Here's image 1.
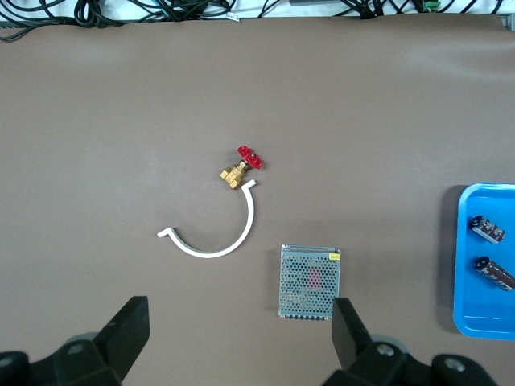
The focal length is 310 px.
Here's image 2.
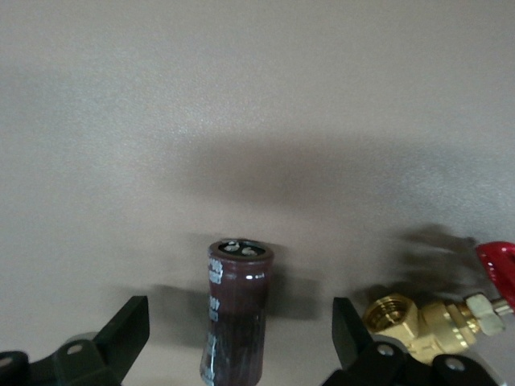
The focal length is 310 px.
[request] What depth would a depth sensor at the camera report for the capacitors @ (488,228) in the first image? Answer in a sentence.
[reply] That's 51.9 centimeters.
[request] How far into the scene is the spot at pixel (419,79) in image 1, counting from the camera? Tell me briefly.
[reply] Maybe 56.2 centimeters.
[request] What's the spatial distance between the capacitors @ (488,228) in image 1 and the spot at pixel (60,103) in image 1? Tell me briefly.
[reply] ~80.0 centimeters
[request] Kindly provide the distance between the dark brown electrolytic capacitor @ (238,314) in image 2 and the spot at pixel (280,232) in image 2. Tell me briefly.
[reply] Estimated: 4.4 centimeters.
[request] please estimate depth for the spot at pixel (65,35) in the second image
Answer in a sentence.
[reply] The camera is 14.4 centimeters from the spot at pixel (65,35) in the second image.
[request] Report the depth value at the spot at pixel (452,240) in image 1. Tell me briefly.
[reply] Roughly 55.6 centimeters.
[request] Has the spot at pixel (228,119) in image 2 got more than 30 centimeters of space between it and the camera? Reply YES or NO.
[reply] NO
